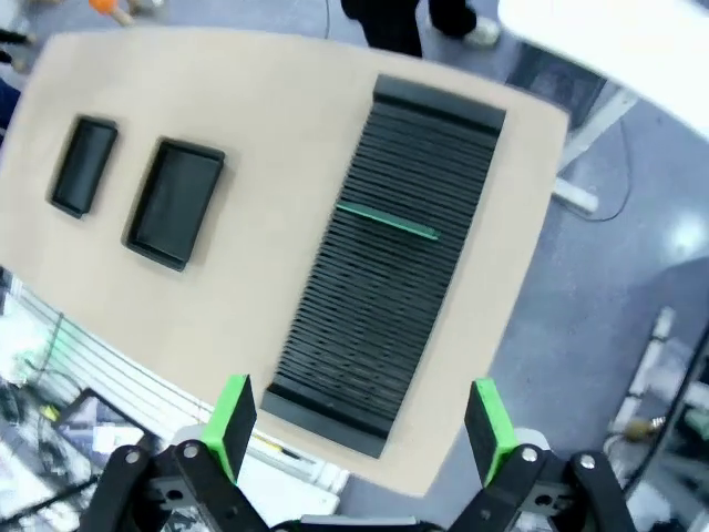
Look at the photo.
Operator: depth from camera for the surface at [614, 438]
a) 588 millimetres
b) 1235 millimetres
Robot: b) 1235 millimetres
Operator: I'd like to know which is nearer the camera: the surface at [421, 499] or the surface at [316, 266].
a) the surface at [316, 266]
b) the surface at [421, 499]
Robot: a) the surface at [316, 266]
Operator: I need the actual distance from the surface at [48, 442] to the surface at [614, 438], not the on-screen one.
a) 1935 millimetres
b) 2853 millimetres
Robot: a) 1935 millimetres
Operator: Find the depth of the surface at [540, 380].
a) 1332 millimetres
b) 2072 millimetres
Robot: a) 1332 millimetres
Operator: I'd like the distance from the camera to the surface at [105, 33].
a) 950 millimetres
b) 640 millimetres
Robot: b) 640 millimetres
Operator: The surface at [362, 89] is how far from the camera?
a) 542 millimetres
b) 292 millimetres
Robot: a) 542 millimetres
